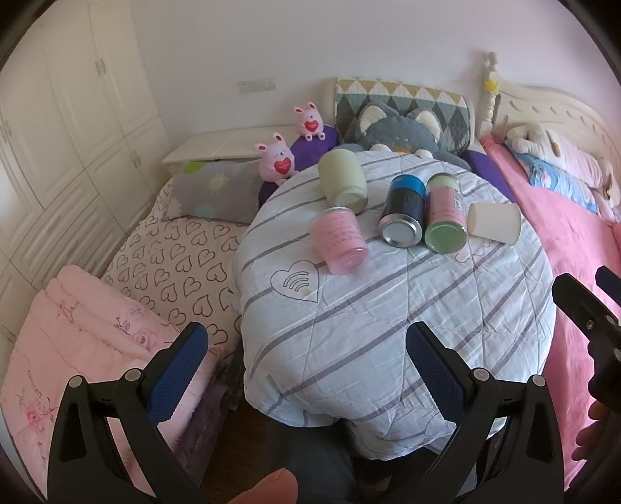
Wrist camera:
With axes x right, y down, z forward, give the vector in inches that goes from the camera to the white paper cup.
(11.5, -2.1, 11.3)
